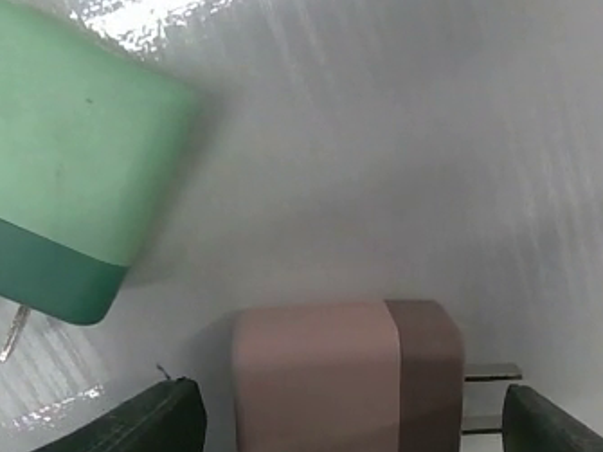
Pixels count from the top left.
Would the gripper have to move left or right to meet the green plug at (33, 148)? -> left
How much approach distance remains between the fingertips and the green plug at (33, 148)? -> about 0.9 centimeters
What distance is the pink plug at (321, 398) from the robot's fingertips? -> about 1.6 centimeters
